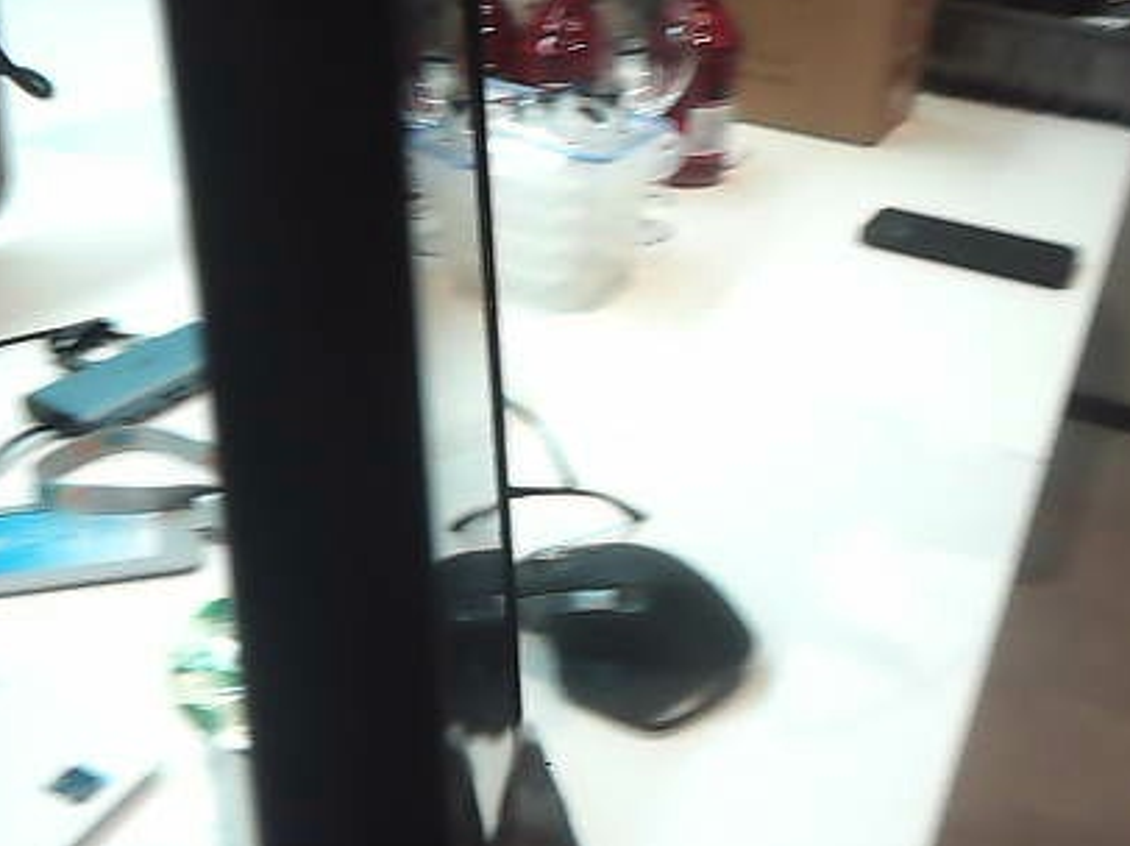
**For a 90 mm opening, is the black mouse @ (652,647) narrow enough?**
yes

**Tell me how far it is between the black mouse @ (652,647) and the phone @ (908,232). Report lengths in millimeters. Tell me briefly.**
Close to 618 mm.

